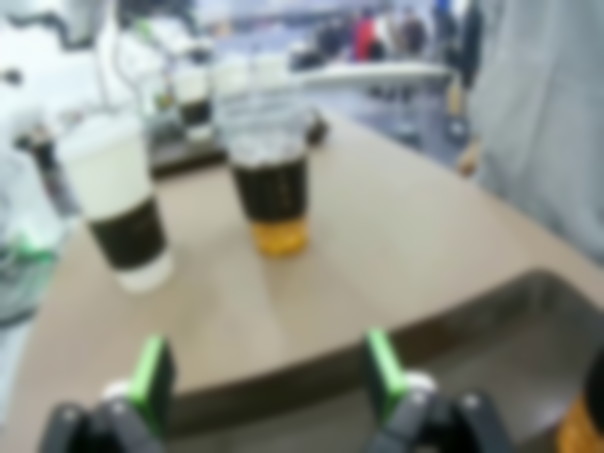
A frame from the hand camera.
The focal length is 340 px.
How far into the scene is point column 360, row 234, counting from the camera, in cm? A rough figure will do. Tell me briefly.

About 37 centimeters.

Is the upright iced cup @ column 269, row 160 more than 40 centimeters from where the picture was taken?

No.

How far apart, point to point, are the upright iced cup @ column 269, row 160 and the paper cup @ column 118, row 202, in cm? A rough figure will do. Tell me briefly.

roughly 14 centimeters

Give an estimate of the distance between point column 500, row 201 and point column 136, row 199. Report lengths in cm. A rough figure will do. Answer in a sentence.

That's roughly 42 centimeters.

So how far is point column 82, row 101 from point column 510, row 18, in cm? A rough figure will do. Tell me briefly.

Roughly 249 centimeters.

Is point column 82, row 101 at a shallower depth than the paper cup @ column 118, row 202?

No.

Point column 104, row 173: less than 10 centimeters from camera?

No.

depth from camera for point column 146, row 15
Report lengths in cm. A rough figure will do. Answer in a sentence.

It's about 46 centimeters away.

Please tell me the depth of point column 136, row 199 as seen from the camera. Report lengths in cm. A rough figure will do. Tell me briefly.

27 centimeters, roughly.

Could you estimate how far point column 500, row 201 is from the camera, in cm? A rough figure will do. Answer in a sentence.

The depth is 40 centimeters.

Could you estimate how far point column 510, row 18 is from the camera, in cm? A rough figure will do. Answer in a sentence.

I'd estimate 35 centimeters.

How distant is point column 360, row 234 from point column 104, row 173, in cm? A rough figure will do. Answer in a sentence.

The distance is about 26 centimeters.

